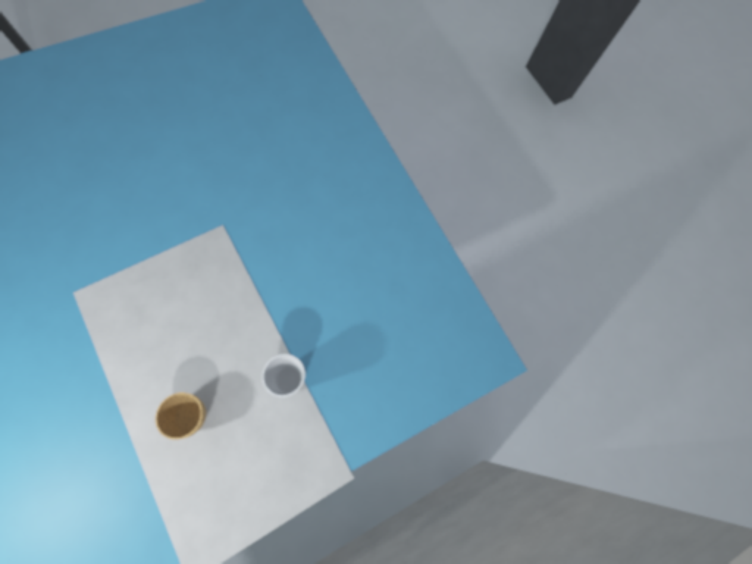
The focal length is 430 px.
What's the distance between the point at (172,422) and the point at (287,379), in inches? Approximately 8.9 inches
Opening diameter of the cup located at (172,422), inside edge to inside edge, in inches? Approximately 3.0 inches
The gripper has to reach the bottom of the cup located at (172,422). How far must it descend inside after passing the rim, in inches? Approximately 2.4 inches
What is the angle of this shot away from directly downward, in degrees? Approximately 19°
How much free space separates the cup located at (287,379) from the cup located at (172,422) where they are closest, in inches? Approximately 4.7 inches
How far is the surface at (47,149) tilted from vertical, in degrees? Approximately 90°
